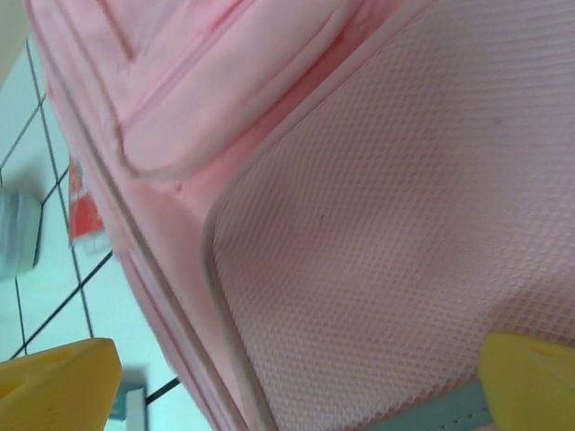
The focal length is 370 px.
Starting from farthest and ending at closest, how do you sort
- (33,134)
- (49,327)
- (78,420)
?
(33,134)
(49,327)
(78,420)

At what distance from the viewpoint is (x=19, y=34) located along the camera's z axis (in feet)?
1.334

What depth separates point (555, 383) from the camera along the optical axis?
0.217 ft

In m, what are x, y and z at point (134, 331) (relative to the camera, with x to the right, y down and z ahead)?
(-0.095, 0.072, 0.226)

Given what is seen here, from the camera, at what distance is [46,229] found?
311 mm

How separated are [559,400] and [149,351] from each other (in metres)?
0.205

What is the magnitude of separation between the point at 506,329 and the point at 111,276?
0.235 m

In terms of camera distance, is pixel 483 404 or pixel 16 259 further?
pixel 16 259

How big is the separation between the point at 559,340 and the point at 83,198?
296 mm

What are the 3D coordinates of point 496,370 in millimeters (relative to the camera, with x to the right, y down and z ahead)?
(49, 36, 84)

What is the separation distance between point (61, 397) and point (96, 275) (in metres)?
0.207

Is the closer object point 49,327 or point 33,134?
point 49,327

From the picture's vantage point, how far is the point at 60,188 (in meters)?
0.306

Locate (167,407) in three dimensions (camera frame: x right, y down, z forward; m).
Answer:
(-0.066, 0.106, 0.201)

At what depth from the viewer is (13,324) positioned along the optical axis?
0.327m

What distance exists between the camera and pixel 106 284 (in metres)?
0.249

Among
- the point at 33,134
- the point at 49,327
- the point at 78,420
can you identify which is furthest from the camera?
the point at 33,134

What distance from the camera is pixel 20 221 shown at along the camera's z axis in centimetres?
31.9

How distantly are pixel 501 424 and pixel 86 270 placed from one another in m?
0.270

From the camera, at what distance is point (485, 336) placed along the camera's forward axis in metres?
0.090

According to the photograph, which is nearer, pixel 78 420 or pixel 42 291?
pixel 78 420

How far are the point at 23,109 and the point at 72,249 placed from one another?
0.625ft

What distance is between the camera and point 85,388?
80 millimetres
